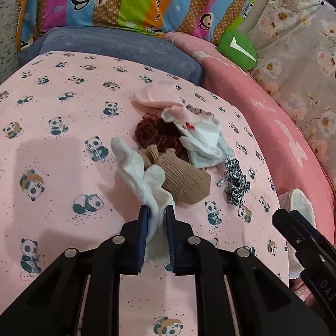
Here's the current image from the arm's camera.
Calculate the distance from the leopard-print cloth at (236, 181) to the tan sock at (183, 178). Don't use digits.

eleven centimetres

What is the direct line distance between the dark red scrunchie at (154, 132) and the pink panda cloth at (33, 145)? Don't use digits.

sixteen centimetres

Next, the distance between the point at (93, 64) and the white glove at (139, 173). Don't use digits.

thirty-two centimetres

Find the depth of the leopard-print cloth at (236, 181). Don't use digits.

twenty-three centimetres

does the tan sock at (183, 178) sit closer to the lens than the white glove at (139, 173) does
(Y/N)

N

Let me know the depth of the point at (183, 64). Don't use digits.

fifty-eight centimetres

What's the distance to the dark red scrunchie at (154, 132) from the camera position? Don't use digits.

twenty centimetres

